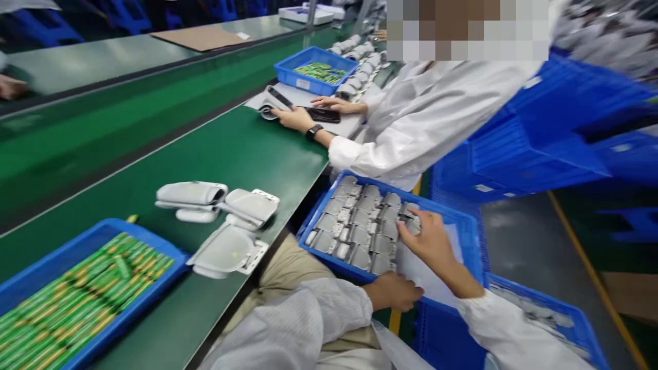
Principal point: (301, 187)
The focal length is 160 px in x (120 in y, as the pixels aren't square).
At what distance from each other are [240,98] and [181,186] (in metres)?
0.536

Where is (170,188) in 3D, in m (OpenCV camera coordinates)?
(-0.203, 0.002, 0.250)

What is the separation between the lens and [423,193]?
1.506 m

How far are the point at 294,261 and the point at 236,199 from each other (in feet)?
0.878

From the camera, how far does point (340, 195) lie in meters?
0.564

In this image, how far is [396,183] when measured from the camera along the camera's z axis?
0.650 meters

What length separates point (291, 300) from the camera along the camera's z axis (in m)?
0.282

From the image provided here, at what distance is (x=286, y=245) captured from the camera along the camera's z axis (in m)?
0.431

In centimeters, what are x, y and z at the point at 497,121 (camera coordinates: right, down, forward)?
(143.1, -64.0, 117.9)

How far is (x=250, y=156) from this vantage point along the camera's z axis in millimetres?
510

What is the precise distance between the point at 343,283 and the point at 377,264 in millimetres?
171

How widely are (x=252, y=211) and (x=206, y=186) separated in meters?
0.096

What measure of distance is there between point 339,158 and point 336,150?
27 mm

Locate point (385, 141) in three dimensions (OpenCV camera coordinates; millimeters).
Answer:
(186, -136, 359)

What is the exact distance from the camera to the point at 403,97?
1.342 feet

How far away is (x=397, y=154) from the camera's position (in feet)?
1.082

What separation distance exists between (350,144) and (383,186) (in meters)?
0.338

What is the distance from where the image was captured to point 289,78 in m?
0.586
